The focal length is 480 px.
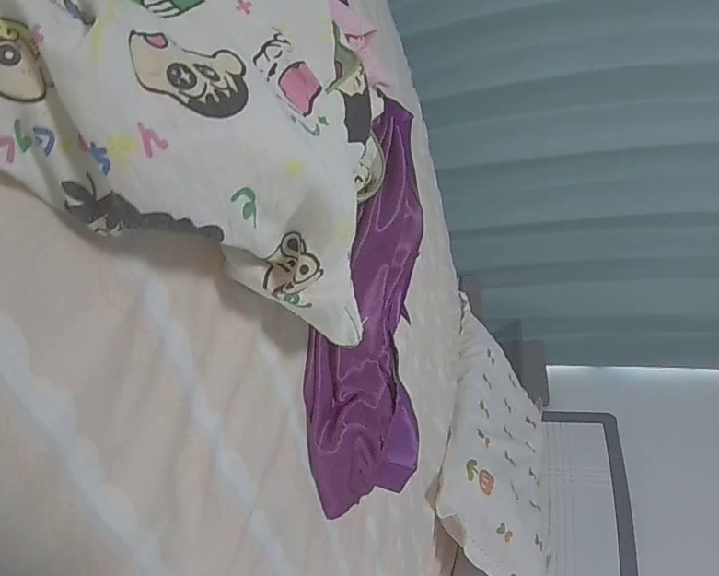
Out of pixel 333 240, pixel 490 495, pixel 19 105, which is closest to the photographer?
pixel 19 105

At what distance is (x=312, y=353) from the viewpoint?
0.36m

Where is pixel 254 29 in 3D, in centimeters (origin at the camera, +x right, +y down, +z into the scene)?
(-4.0, -12.2, 21.9)

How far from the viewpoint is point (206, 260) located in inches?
9.81

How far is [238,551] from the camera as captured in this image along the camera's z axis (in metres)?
0.24

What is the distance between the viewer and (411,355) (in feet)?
2.33

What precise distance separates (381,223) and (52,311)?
0.950 ft

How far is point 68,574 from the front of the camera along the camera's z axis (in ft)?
0.43

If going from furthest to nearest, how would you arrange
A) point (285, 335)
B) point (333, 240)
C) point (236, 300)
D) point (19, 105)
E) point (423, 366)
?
point (423, 366) → point (285, 335) → point (236, 300) → point (333, 240) → point (19, 105)

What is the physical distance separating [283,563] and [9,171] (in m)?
0.29

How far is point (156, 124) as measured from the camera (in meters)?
0.15

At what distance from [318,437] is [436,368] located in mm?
602

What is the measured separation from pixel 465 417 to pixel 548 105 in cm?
96.9

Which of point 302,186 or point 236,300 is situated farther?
point 236,300

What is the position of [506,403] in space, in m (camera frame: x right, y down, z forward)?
(0.381, 0.270, 1.240)

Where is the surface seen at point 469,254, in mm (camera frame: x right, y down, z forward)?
(373, -117, 1742)

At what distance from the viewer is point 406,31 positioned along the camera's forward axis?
1.45 metres

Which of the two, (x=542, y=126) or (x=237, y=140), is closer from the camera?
(x=237, y=140)

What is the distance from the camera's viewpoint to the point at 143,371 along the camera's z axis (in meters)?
0.19

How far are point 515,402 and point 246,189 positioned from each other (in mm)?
1241

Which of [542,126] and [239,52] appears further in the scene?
[542,126]

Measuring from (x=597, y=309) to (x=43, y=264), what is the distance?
1.81 m

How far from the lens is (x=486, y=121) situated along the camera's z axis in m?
1.52
